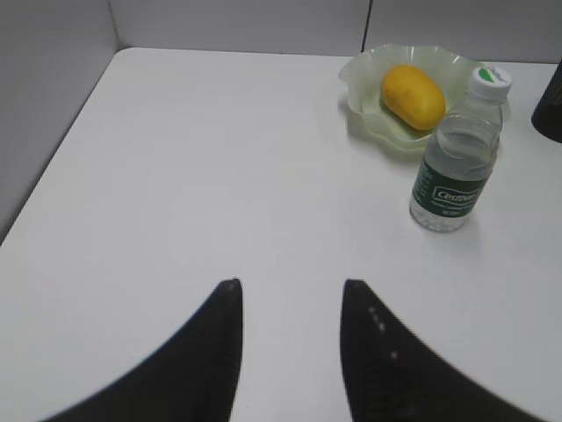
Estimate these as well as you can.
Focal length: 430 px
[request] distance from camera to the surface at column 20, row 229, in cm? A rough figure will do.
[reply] 44 centimeters.
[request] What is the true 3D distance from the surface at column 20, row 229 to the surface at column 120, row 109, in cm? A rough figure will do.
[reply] 21 centimeters.
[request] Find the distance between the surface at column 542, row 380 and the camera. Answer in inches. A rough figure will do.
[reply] 14 inches.
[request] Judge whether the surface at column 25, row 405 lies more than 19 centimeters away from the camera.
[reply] Yes.
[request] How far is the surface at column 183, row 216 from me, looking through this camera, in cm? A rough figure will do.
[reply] 46 centimeters.
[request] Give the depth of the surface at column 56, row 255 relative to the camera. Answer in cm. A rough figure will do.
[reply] 42 centimeters.
